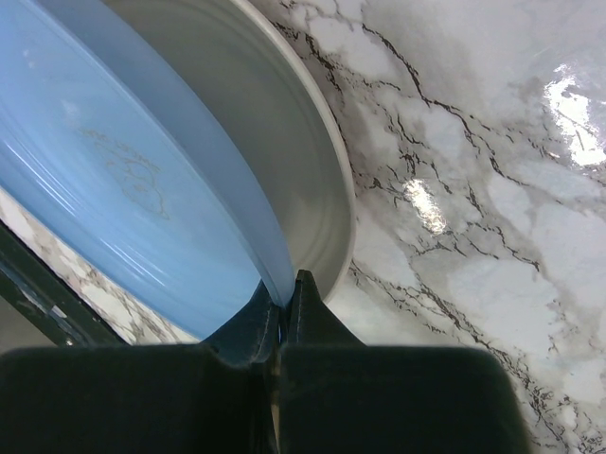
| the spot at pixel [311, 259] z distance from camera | 20cm |
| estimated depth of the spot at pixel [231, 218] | 9cm |
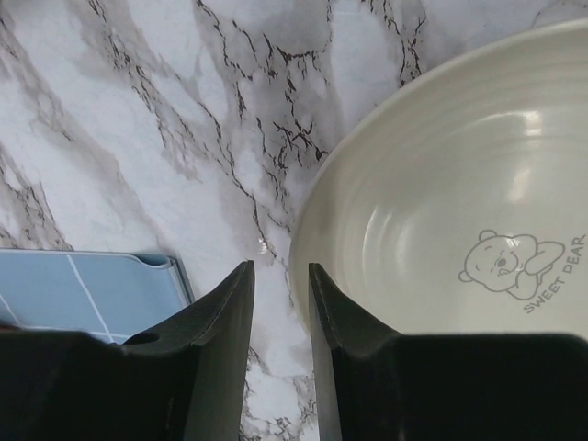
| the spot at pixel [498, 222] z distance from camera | 16cm |
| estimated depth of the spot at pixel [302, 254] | 18cm |
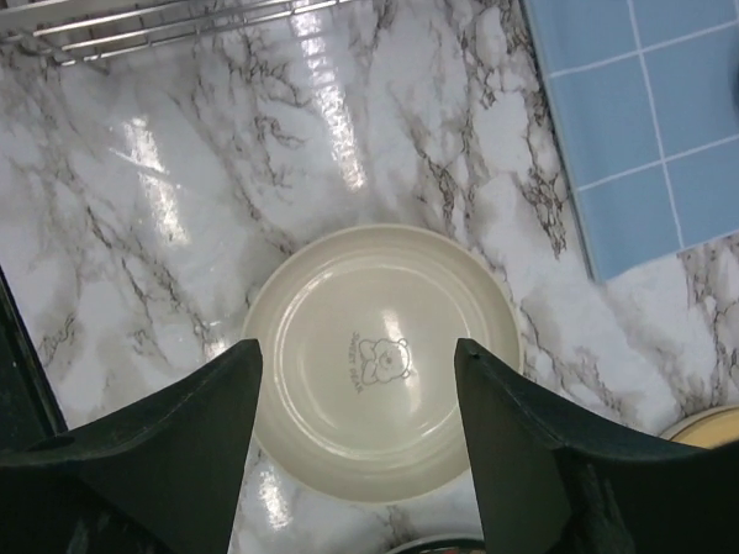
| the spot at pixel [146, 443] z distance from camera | 8cm |
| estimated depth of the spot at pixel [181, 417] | 9cm |
